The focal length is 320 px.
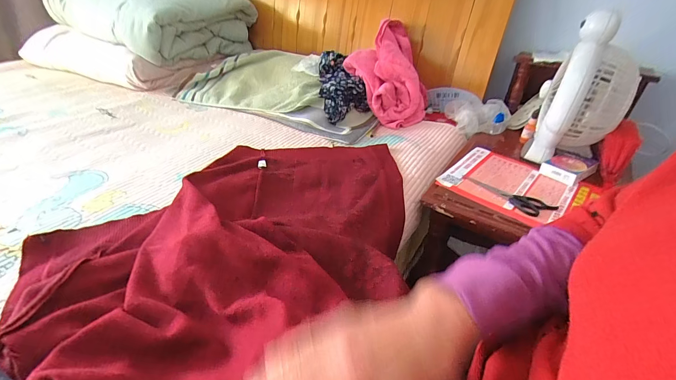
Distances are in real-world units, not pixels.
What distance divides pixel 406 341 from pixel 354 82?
2.648 ft

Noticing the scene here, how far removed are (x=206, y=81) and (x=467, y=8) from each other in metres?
0.797

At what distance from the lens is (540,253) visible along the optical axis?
27.5 centimetres

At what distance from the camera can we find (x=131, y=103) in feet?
3.118

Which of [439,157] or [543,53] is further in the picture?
[543,53]

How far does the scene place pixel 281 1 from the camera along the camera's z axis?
1296mm

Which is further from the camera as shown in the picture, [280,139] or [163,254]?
[280,139]

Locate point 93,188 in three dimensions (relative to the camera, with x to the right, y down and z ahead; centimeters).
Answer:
(-46.6, -0.2, 61.8)

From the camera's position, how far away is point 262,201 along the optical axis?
57.7cm

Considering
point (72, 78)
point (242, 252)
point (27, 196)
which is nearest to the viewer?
point (242, 252)

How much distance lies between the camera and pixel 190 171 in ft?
2.230

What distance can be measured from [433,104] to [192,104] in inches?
28.90

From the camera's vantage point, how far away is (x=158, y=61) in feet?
3.339

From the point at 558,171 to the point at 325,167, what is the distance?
46.9 cm

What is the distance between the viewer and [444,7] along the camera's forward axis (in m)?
0.929

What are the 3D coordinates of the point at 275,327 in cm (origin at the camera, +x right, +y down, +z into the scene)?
(-5.9, 13.0, 30.6)

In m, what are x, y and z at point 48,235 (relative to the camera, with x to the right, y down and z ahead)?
(-0.433, 0.069, 0.484)

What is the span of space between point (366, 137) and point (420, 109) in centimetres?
21.2

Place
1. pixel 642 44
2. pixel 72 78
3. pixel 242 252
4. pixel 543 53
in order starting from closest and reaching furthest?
pixel 242 252 → pixel 642 44 → pixel 543 53 → pixel 72 78

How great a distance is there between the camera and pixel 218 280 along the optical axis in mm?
384

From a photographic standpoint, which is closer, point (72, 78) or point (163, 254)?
point (163, 254)

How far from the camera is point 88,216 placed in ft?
1.801

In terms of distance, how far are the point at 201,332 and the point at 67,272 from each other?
7.59 inches
